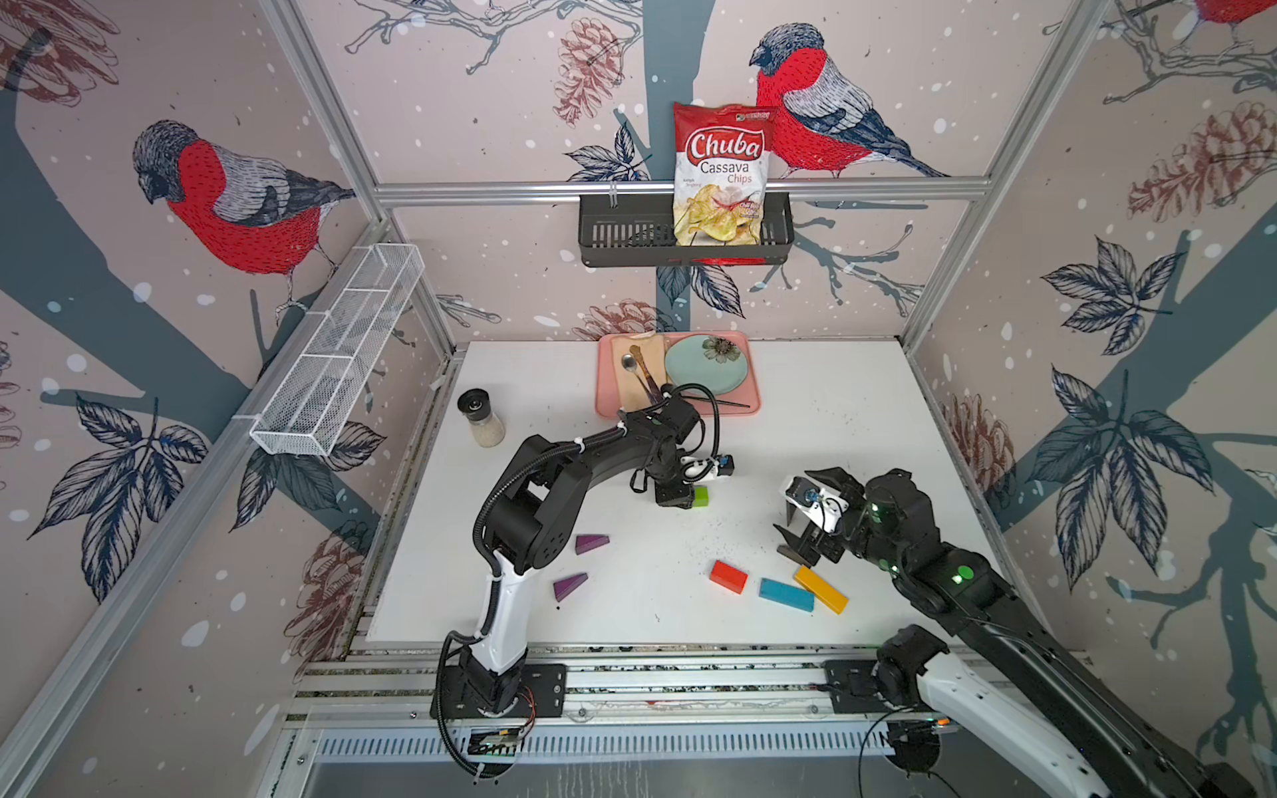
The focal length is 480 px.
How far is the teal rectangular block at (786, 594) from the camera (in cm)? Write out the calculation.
Actual size ≈ 9.5 cm
Endpoints: (758, 586), (814, 602)
Size in the image = sqrt((814 - 758)^2 + (602 - 586)^2) = 58 px
Depth = focal length * actual size / size in the image = 480 * 9.5 / 58 = 78.6 cm
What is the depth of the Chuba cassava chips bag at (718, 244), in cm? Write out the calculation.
Actual size ≈ 15.7 cm
Endpoints: (676, 244), (760, 244)
Size in the image = 760 - 676 = 84 px
Depth = focal length * actual size / size in the image = 480 * 15.7 / 84 = 89.7 cm
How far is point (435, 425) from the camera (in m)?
1.103
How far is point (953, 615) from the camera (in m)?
0.520
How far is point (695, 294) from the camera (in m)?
1.177
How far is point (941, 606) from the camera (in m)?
0.524
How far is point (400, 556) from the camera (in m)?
0.892
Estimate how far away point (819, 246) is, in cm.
107.7
